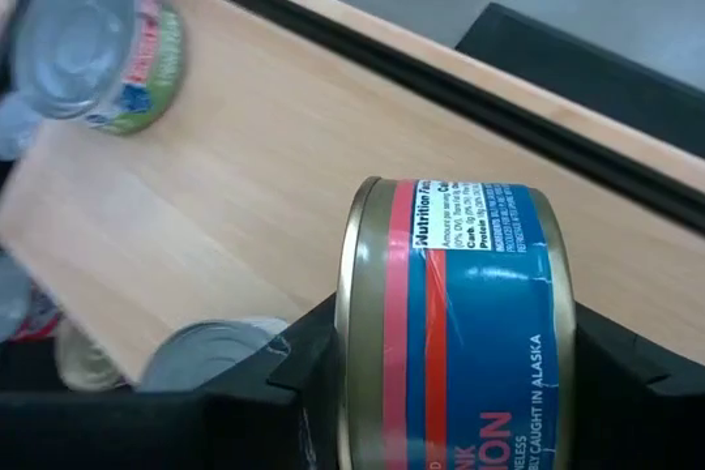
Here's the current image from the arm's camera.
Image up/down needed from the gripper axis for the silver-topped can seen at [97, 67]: up
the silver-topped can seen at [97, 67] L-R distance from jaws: 17.2 centimeters to the left
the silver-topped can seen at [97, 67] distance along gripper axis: 13.6 centimeters
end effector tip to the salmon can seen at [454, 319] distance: 3.2 centimeters
